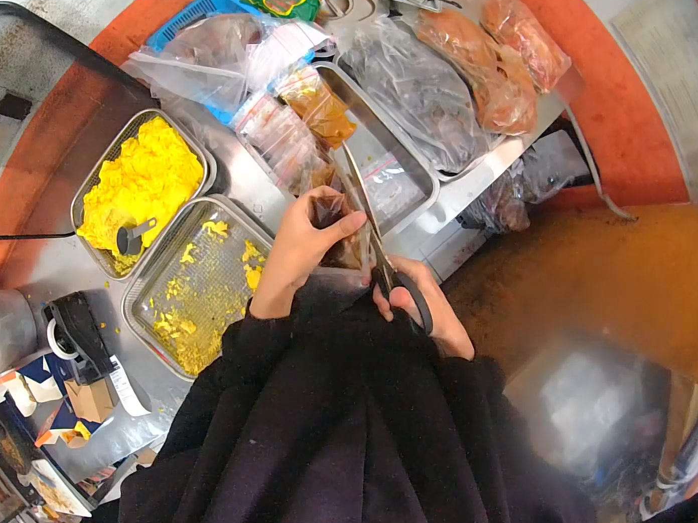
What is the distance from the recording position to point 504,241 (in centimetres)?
124.4

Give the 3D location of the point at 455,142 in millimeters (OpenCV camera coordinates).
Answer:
(176, -187, 450)

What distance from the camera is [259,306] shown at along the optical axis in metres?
0.29

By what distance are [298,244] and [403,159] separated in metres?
0.30

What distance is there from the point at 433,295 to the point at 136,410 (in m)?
0.67

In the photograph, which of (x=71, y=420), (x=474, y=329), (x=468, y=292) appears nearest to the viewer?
(x=71, y=420)

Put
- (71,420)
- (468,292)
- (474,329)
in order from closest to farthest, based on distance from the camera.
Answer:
(71,420) < (474,329) < (468,292)

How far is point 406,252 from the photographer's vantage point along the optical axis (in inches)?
51.99

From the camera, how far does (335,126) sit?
0.48 meters

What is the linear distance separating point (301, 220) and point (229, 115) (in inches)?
10.53

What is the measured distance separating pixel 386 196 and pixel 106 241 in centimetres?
51.9

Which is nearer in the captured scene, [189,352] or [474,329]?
[189,352]

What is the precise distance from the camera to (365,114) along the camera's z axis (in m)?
0.48

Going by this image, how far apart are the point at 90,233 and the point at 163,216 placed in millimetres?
184

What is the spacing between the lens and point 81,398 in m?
0.45

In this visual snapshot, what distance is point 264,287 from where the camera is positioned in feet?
0.92

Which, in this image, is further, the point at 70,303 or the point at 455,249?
the point at 455,249

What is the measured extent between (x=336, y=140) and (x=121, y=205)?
1.260 ft

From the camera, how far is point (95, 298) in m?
0.51

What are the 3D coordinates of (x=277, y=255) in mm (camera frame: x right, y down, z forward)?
(-66, -5, 281)

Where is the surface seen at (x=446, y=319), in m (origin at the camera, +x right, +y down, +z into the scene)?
(0.100, 0.058, 0.300)

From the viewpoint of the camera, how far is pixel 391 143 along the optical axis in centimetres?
49.2
